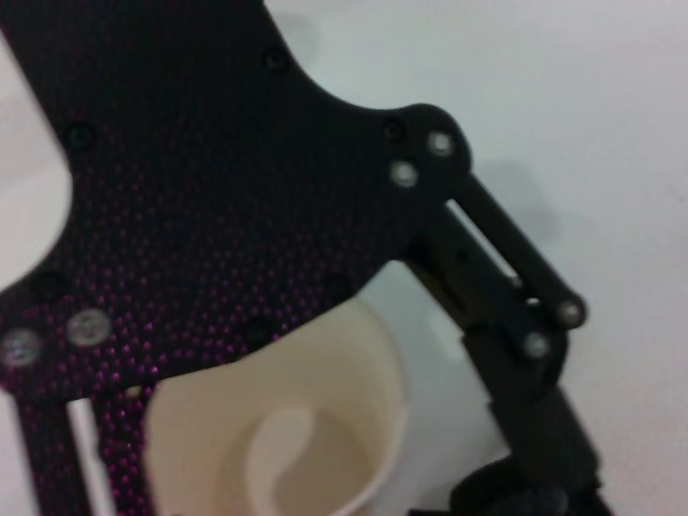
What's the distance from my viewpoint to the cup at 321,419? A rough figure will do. 24 cm
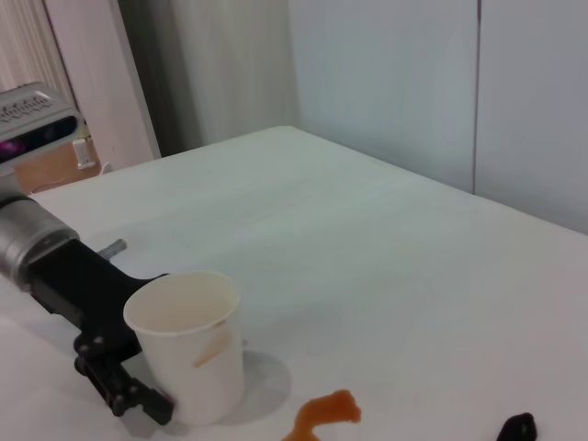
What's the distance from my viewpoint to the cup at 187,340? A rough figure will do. 33 cm
